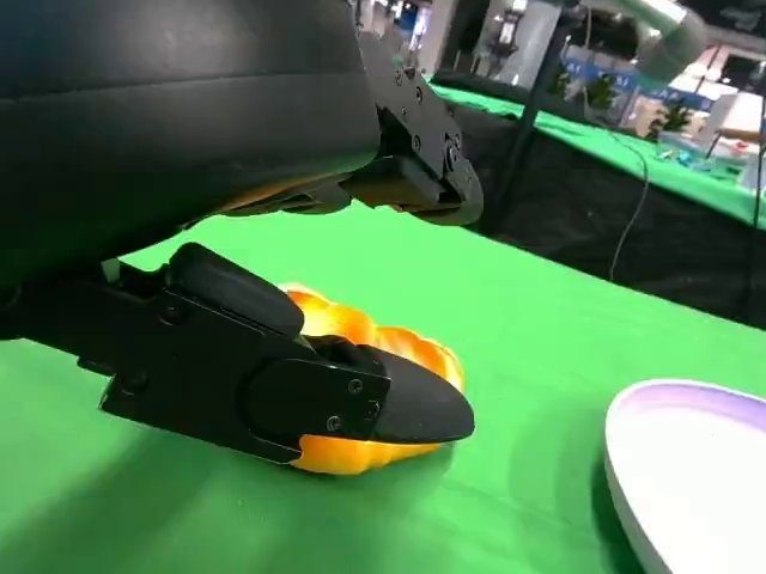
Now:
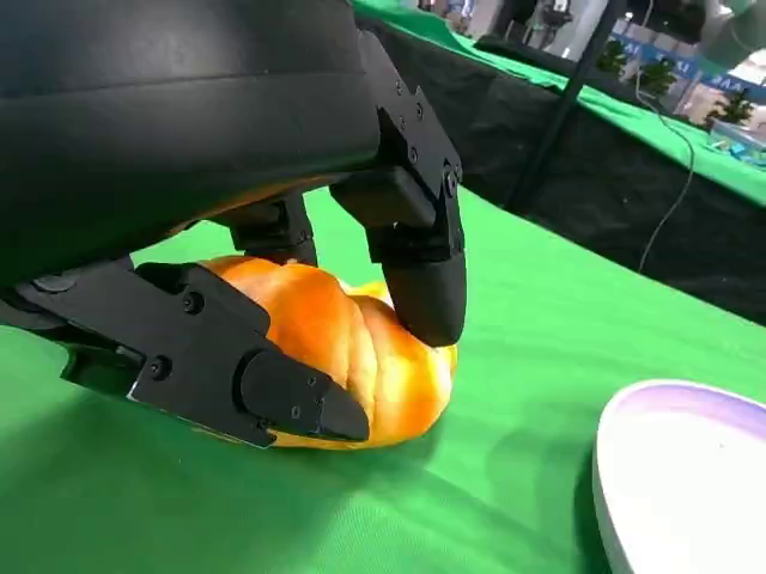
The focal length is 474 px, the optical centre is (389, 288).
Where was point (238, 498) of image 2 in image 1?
[285, 525]
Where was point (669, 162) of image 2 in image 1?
[625, 175]
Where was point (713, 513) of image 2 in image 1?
[717, 494]
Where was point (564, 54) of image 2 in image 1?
[514, 81]
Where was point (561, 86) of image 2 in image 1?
[518, 114]
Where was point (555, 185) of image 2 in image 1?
[522, 205]
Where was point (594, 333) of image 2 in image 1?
[582, 340]
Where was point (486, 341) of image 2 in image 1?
[485, 357]
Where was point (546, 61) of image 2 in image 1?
[499, 90]
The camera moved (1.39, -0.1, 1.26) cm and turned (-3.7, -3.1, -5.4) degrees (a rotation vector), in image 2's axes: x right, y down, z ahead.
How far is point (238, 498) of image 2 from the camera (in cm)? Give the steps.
In image 1: (285, 525)
Lens distortion: small
Corrected for the turn = (285, 525) rotated by (3.7, 3.1, 5.4) degrees = (295, 476)
Disparity in x = 295 - 238 = 57 px
Pixels from centre = 295 - 389 = -94 px
Depth = (focal length * move right - pixels from centre * move ahead) / disparity = (474 * 1.39 - (-94) * 1.26) / 57 = (658.86 - (-118.44)) / 57 = 777.3 / 57 = 13.6 cm
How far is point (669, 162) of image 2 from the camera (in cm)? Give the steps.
In image 1: (625, 175)
Lens distortion: small
Corrected for the turn = (625, 175) rotated by (3.7, 3.1, 5.4) degrees = (674, 163)
Disparity in x = 674 - 669 = 5 px, too small to triangulate
Estimated depth: about 74.6 cm
